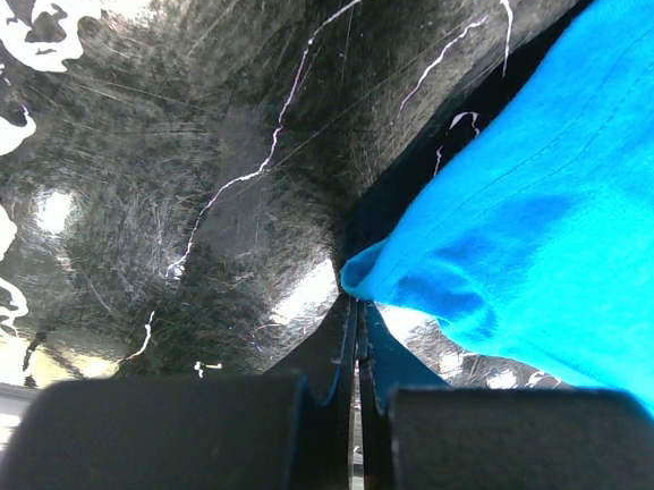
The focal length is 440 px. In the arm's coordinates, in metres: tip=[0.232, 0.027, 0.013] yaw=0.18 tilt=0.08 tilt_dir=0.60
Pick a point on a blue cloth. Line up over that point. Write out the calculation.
Blue cloth: at (562, 250)
Where the gripper would land: (357, 297)
Offset right in the picture ≈ 0.058 m
Offset up in the picture ≈ 0.032 m
Picture right, in the arm's axes = (cos(yaw), sin(yaw)) = (cos(0.18), sin(0.18)) = (0.984, 0.179)
Picture up, in the arm's axes = (-sin(yaw), cos(yaw)) = (-0.179, 0.984)
Move = offset right × picture right + offset up × picture up = 0.058 × (0.984, 0.179) + 0.032 × (-0.179, 0.984) = (0.051, 0.042) m
Target = tip + move = (0.232, 0.027) + (0.051, 0.042) = (0.283, 0.069) m
Length of the move = √(0.051² + 0.042²) = 0.066 m
Already lined up (within 0.02 m)? 0.066 ≥ 0.02, so no
